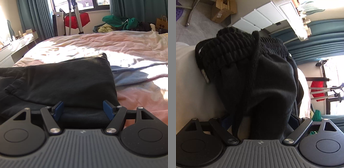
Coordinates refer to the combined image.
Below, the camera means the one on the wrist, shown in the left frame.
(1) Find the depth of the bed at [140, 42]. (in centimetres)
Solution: About 44.3 centimetres from the camera.
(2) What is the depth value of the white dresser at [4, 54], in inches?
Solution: About 37.6 inches from the camera.
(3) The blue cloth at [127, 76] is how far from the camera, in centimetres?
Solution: The depth is 26.0 centimetres.
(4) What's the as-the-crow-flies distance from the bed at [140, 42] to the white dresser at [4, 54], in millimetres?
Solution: Straight line: 1530 millimetres.
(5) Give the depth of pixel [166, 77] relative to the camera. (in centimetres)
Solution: The depth is 22.3 centimetres.
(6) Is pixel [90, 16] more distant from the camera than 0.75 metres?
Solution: Yes
